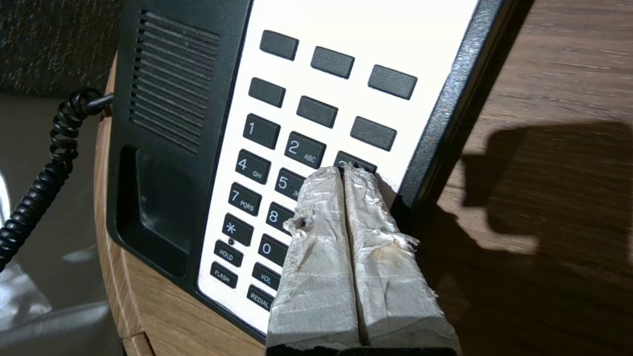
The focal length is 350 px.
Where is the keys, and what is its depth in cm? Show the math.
Location: (265, 165)
Opposite edges: (237, 159), (268, 174)
Size in the image = √((268 - 237)² + (174 - 159)²) = 34 px
Actual size ≈ 1.4 cm
Depth = focal length × actual size / size in the image = 350 × 1.4 / 34 = 14.4 cm
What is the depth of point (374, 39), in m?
0.11
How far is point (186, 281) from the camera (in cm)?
16.5
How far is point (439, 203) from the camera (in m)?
0.14
